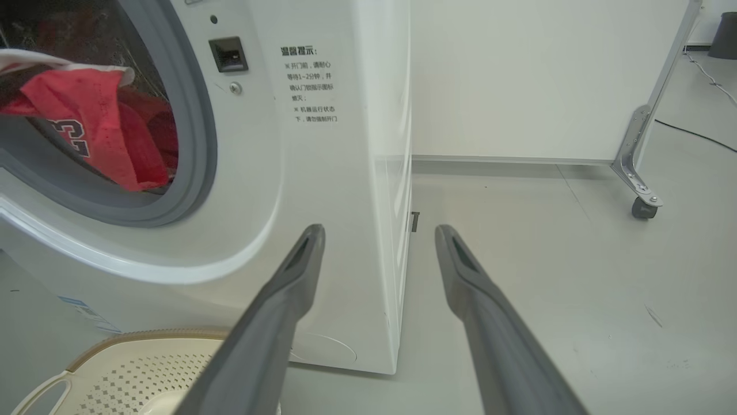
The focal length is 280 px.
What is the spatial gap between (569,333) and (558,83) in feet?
1.83

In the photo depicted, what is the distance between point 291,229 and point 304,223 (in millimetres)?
16

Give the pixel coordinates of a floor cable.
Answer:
(690, 132)

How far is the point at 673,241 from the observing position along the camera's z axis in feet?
2.01

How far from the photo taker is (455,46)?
2.106ft

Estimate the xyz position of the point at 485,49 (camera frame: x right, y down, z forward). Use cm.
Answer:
(26.5, -40.1, 63.7)

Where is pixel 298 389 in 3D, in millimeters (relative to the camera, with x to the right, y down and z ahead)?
(-111, 261, 451)

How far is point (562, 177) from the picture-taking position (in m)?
0.85

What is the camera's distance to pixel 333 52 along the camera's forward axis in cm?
16.2

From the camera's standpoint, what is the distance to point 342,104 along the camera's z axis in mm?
180

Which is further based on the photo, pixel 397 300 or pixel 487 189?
pixel 487 189

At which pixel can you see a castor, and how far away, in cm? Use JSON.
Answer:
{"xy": [639, 201], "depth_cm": 66.8}

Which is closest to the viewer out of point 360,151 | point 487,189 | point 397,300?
point 360,151

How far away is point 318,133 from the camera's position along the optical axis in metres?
0.19

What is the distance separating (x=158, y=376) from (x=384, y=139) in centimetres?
49.7

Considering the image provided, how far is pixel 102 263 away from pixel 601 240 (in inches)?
36.55

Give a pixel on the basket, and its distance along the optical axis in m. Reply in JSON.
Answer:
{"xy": [149, 368], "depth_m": 0.418}

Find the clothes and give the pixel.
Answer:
(91, 115)

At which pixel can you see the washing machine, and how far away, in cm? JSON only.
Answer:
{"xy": [322, 172], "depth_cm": 21.4}

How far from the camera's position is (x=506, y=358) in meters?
0.06

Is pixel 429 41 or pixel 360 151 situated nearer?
pixel 360 151

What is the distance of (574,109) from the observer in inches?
26.89
